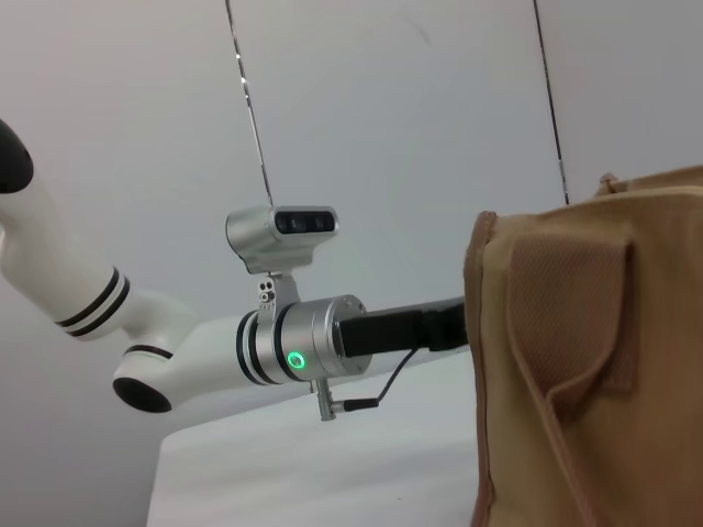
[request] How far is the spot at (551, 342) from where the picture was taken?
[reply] 0.285 m
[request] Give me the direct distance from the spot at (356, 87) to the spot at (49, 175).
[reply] 0.379 m
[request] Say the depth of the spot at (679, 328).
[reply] 0.263 m
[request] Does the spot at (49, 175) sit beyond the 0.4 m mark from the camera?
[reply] yes
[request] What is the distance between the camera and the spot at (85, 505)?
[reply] 0.810 m
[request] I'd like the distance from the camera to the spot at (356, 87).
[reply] 0.842 m
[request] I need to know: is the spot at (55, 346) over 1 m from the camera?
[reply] no
